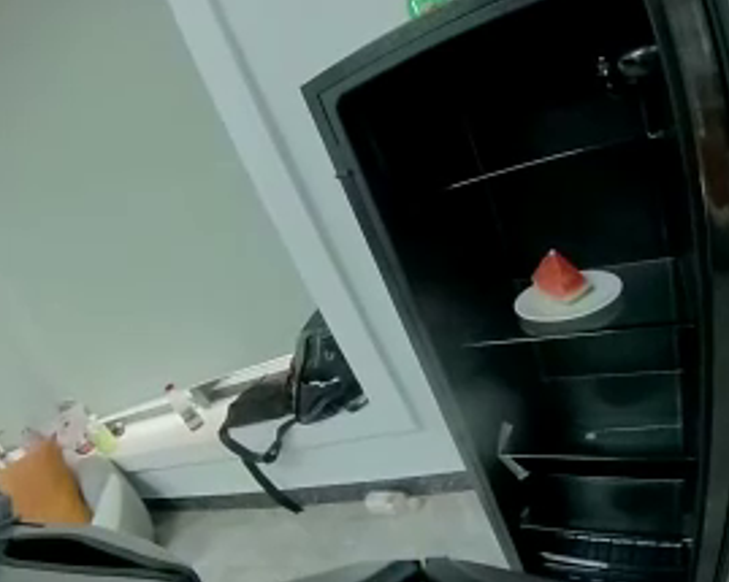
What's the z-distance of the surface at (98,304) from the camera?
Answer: about 141.5 cm
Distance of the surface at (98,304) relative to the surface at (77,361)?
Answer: about 43.6 cm
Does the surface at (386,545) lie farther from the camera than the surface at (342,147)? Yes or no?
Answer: yes
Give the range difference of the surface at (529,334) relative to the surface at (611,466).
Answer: about -11.9 cm
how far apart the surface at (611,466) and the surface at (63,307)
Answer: about 190.0 cm
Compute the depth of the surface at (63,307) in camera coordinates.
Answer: about 149.8 cm
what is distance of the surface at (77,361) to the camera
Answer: about 163.4 cm
